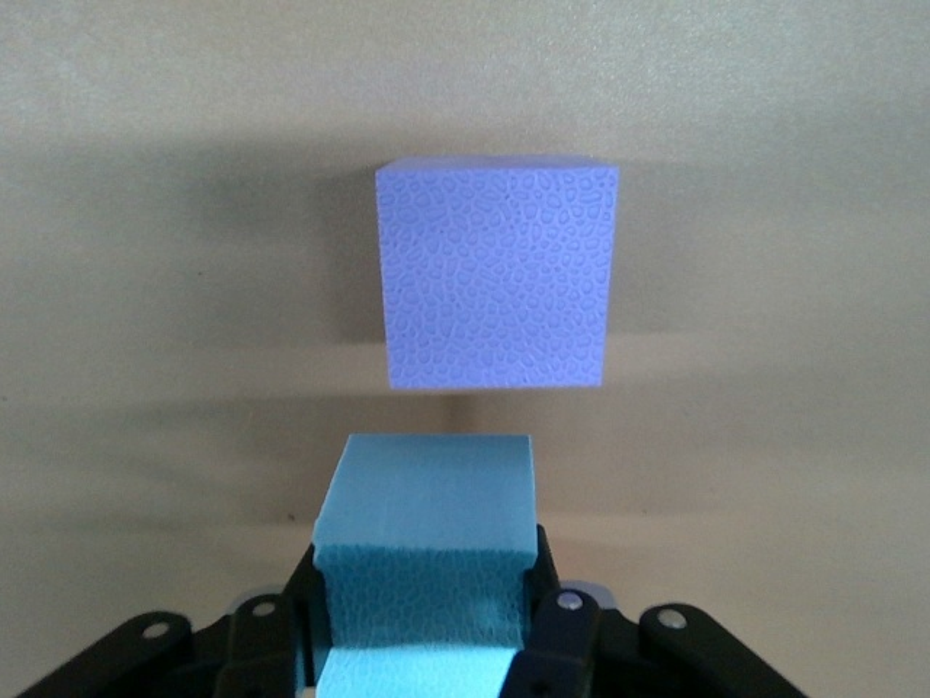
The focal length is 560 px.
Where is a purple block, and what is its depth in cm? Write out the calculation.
Pixel: (499, 243)
Opposite edges: (382, 271), (609, 271)
Size in the image = 609 - 382 = 227 px
Real size ≈ 5.9 cm
Depth = focal length · real size / size in the image = 560 · 5.9 / 227 = 14.6 cm
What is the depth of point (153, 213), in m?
0.199
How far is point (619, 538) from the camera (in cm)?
25.4
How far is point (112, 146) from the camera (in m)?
0.190
